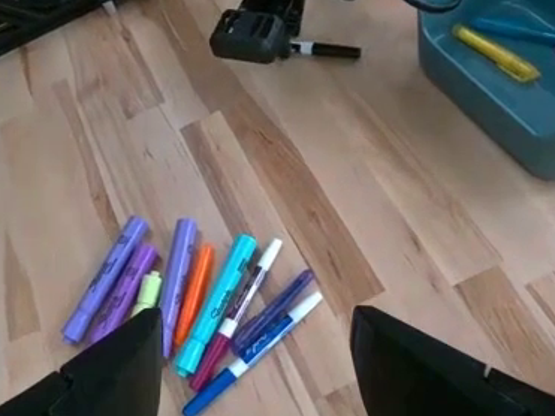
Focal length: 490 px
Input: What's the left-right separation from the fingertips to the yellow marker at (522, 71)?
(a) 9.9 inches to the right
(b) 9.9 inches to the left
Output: a
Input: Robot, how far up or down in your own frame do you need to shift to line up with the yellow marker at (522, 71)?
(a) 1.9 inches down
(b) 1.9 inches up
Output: b
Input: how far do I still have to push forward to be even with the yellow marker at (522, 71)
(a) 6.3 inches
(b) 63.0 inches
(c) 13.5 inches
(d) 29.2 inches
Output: c
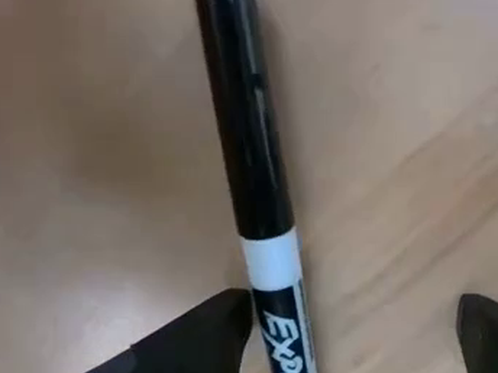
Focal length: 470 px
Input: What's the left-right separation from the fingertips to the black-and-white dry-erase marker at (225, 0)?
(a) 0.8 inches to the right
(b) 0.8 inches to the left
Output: b
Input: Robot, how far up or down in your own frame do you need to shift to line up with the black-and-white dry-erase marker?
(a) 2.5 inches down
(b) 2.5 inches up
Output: b
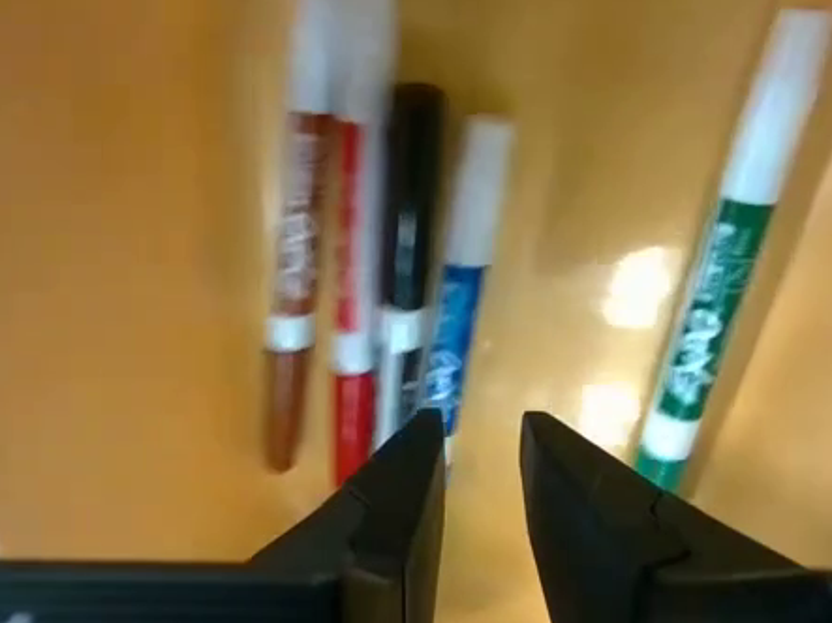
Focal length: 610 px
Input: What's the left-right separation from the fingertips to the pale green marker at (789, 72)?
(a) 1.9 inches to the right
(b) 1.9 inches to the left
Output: a
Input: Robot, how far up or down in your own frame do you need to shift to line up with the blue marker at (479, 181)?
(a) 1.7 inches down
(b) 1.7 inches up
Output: b
